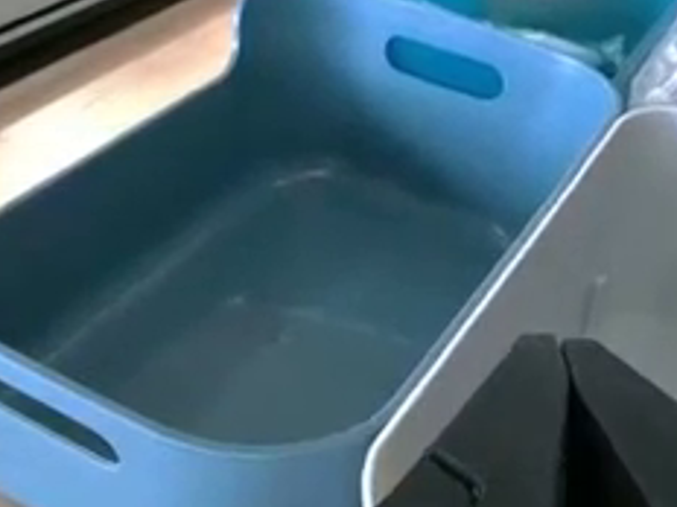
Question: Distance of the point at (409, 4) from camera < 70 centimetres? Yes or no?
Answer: yes

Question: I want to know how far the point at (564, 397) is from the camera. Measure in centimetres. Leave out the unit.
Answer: 8.7

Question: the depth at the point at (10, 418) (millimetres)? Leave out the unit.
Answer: 220

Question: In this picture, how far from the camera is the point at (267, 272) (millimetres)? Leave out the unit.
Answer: 339

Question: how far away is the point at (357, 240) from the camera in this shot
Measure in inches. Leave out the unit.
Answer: 13.9

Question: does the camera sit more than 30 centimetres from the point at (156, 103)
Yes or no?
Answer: yes

